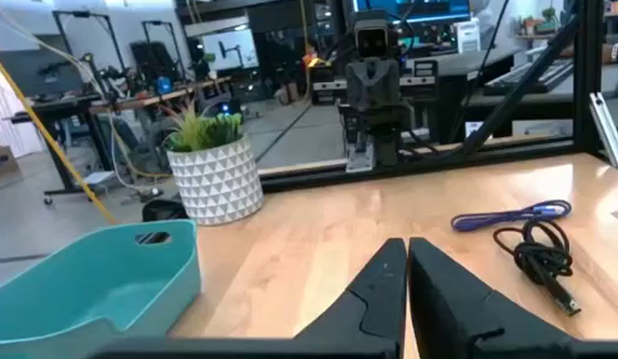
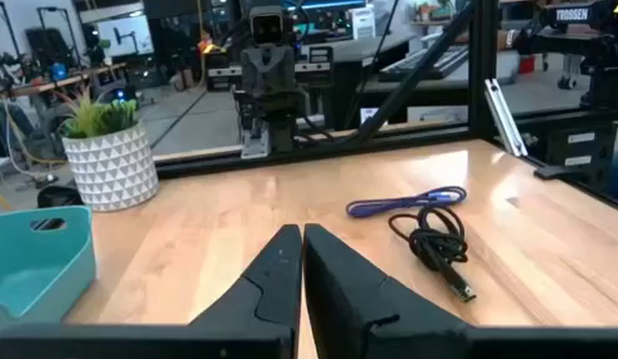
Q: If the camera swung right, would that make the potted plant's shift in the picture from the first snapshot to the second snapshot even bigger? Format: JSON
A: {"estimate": "yes"}
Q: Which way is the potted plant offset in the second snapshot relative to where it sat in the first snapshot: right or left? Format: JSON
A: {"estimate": "left"}
